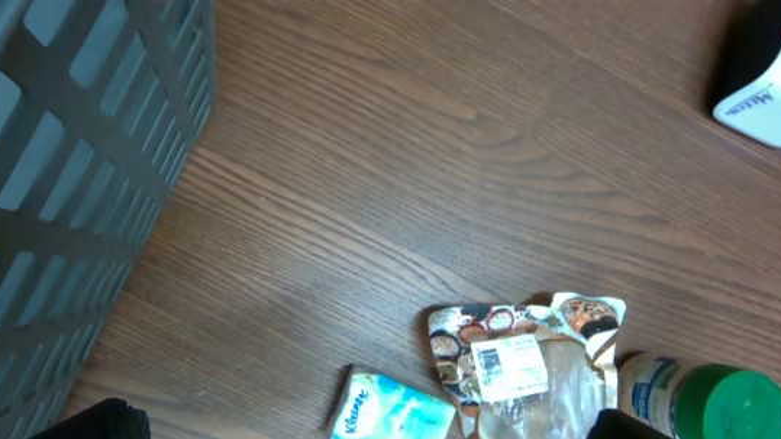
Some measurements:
Which side of the glossy teal tissue pack is the midpoint between the glossy teal tissue pack and the green-lidded jar, right or left?
[1] right
[2] left
Answer: 1
To approach the green-lidded jar from its side facing away from the gripper, should you come in from the left or right, in the camera's view?
[1] right
[2] left
Answer: 1
Suppose the picture is rotated 270 degrees counterclockwise. Is the grey basket at pixel (57, 87) then in the top or bottom half?
[1] top
[2] bottom
Answer: 1
